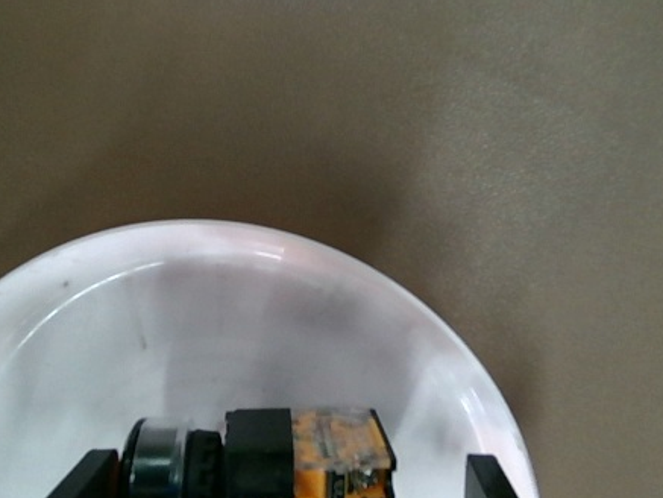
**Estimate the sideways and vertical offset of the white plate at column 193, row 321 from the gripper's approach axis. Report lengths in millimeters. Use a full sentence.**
The sideways and vertical offset from the gripper's axis to the white plate at column 193, row 321 is 30 millimeters left and 40 millimeters up.

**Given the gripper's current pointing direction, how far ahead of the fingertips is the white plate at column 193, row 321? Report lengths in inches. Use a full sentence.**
Moving straight along its axis, the tool tip reaches the level of the white plate at column 193, row 321 after 0.3 inches.

